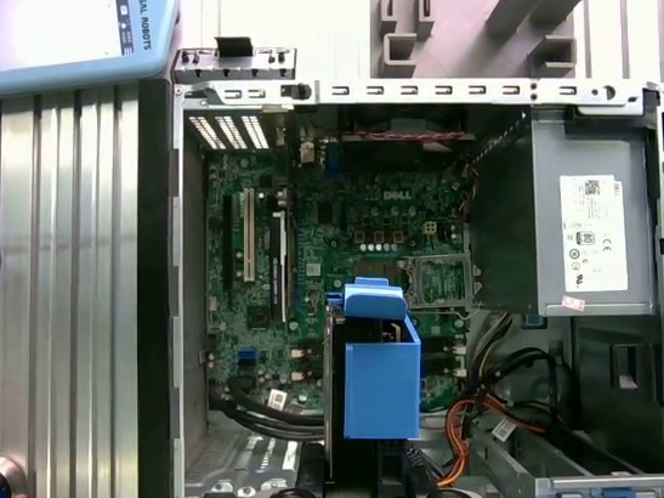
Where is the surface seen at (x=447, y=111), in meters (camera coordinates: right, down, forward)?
(0.076, -0.090, 0.319)

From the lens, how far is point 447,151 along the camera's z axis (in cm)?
35.6

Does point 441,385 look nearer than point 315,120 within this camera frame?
No

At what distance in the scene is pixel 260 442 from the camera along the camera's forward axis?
1.333 ft

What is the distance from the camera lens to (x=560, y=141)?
0.325m

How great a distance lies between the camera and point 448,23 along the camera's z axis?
19.26 inches

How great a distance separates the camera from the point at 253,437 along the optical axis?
1.391 ft

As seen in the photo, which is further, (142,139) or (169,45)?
(169,45)

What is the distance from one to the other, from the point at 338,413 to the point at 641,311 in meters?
0.278

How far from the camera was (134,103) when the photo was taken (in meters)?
0.485

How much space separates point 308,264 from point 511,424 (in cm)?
22.9

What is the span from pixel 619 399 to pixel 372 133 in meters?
0.293

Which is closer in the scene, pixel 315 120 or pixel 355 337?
pixel 355 337

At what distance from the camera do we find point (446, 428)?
0.409 metres

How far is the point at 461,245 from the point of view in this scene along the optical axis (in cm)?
45.8

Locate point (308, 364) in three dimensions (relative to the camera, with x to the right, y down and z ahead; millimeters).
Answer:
(-21, 108, 442)

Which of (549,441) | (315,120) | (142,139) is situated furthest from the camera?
(549,441)

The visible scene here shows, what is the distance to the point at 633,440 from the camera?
356 millimetres

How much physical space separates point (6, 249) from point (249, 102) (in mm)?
326

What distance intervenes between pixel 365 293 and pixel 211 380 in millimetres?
355

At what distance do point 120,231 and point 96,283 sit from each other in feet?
0.184

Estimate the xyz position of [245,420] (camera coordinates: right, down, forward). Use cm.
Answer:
(-6.9, 13.8, 38.1)

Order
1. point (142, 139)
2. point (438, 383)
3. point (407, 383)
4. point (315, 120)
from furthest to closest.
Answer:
point (438, 383)
point (315, 120)
point (142, 139)
point (407, 383)
